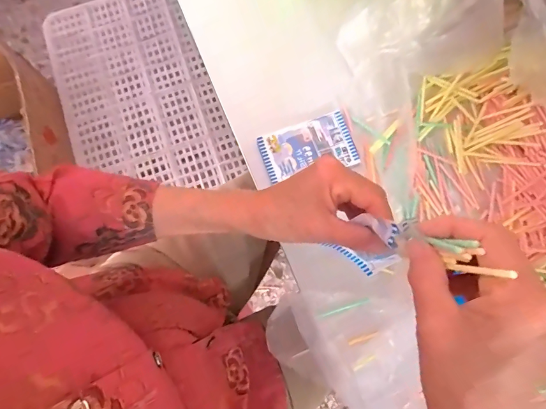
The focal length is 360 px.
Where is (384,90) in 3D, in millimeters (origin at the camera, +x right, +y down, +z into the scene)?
(127, -130, 406)

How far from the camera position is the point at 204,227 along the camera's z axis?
1.021 feet

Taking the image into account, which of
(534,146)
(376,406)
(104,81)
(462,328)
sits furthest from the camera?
(104,81)

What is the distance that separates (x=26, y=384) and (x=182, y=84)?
719 millimetres

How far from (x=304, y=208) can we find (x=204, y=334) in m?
0.20

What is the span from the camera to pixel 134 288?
413 mm

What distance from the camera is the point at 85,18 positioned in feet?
2.76

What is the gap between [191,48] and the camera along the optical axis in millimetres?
835

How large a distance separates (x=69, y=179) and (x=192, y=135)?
49.5cm

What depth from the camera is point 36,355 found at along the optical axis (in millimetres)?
231

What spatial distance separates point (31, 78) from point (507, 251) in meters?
0.96

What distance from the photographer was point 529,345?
0.17 m

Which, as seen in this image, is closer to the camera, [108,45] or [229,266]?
[229,266]

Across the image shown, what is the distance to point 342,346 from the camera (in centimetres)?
37.6

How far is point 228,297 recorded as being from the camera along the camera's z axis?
0.52m

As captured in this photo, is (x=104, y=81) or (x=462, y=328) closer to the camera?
(x=462, y=328)

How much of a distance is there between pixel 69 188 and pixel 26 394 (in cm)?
16.6

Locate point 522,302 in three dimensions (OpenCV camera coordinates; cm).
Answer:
(11.9, 4.7, 17.0)

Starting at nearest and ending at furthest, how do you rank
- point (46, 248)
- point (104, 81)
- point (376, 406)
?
1. point (46, 248)
2. point (376, 406)
3. point (104, 81)

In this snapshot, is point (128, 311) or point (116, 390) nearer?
point (116, 390)

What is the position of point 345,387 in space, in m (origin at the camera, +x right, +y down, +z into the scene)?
(0.068, 0.173, 0.337)

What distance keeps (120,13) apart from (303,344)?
2.826ft

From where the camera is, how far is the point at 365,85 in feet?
1.37
